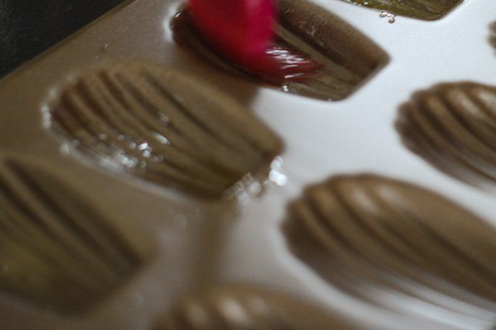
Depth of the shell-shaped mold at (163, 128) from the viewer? roughly 430 millimeters
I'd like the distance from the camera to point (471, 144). roughly 436 millimeters
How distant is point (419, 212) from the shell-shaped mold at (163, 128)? roughly 84 millimeters
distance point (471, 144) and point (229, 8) roughly 86 millimeters
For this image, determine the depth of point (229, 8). roughly 436 millimeters
